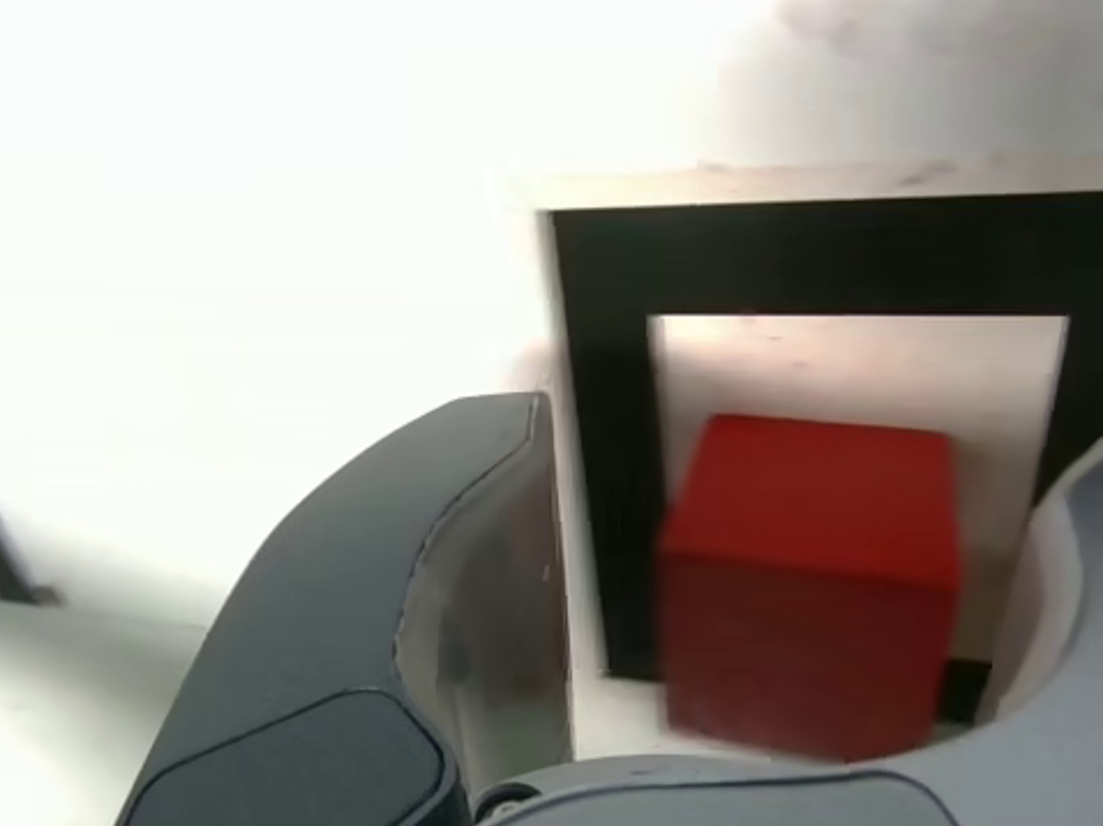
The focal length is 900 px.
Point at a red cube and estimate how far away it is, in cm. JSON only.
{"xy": [808, 547], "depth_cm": 12.5}
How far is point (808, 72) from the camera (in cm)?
12.4
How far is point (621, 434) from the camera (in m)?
0.167
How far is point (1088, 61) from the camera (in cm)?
11.4
